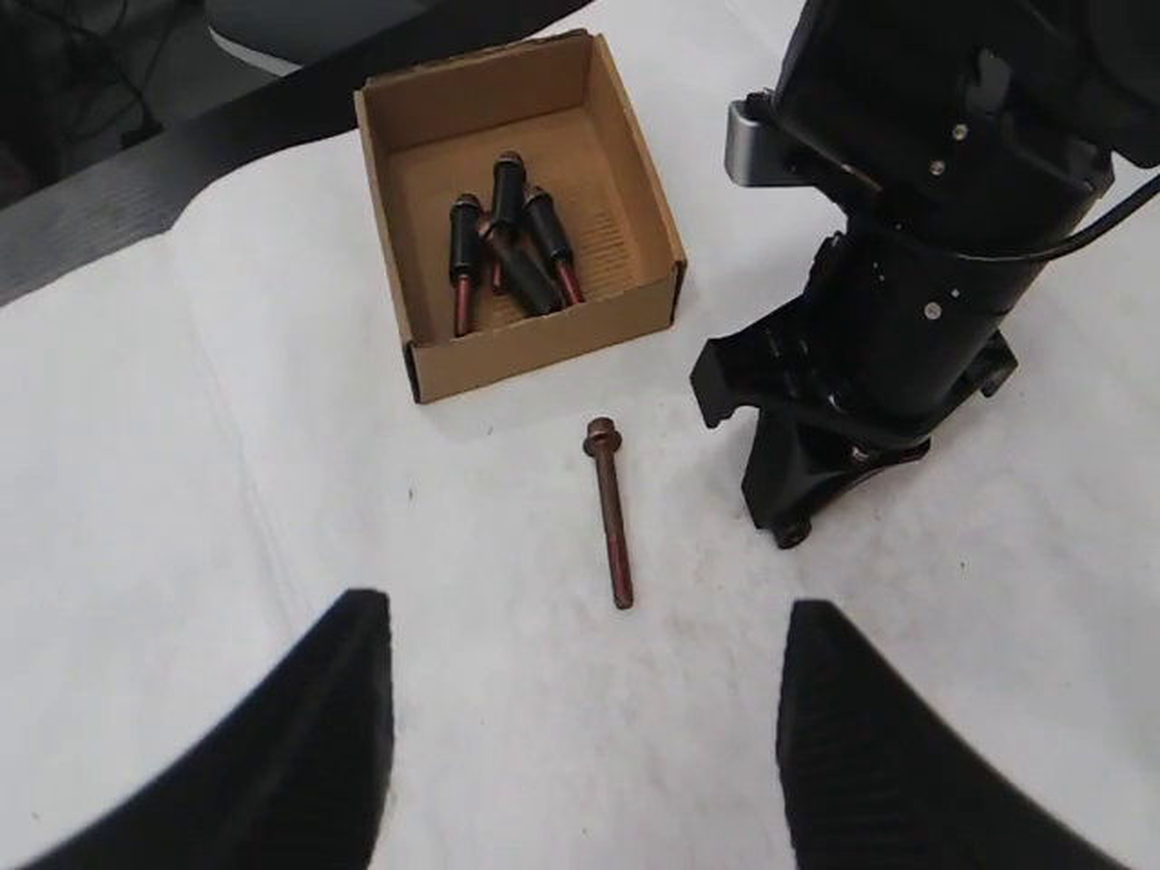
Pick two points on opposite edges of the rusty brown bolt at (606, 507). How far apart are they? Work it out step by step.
True span ≈ 8.0 cm
Endpoints: (599, 417), (614, 603)
Span in pixels = √((614 − 599)² + (603 − 417)²) = 187 px
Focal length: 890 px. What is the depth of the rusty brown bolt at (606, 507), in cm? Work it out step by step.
Depth = focal length × true span ÷ span in pixels = 890 × 8.0 ÷ 187 = 38.1 cm
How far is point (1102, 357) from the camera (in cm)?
41.7
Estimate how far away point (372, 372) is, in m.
0.41
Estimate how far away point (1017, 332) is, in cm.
42.5
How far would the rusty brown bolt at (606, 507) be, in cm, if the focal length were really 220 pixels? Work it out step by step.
Depth = focal length × true span ÷ span in pixels = 220 × 8.0 ÷ 187 = 9.4 cm
